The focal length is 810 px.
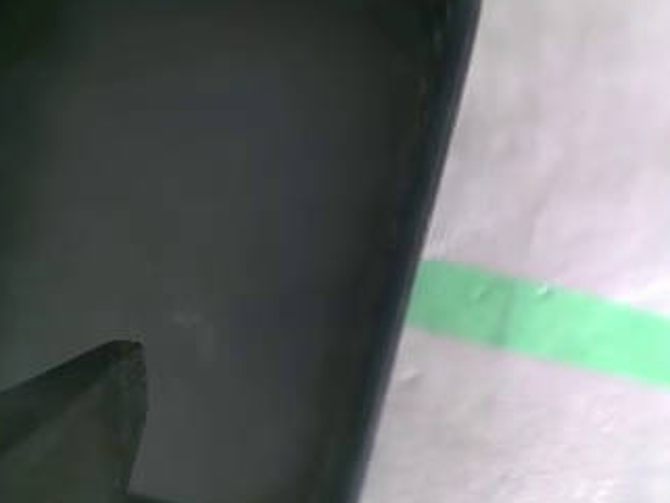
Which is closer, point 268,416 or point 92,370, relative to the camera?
point 92,370

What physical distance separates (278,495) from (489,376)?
6.6 centimetres

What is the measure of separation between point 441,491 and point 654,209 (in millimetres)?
96

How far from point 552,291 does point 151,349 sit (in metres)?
0.11

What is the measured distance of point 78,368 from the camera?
97 mm

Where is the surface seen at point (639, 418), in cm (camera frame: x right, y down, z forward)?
(8.3, 4.5, 21.5)

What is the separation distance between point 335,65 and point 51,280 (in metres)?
0.10

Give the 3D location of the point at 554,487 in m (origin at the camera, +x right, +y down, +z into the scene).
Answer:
(0.060, 0.064, 0.218)

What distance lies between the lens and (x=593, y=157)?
215 millimetres

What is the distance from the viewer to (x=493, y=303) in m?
0.22

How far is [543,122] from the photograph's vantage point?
21.6 centimetres

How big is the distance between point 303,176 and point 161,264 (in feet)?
0.15

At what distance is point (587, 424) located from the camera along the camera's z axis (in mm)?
217

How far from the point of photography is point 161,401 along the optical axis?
0.733 ft

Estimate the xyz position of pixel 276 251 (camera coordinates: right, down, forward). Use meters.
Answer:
(-0.016, 0.000, 0.220)

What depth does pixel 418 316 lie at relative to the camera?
22.1cm

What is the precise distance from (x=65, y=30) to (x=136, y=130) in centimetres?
3.4

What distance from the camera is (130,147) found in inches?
8.78

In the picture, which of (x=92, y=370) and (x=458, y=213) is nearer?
(x=92, y=370)

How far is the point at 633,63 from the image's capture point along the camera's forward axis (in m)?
0.21
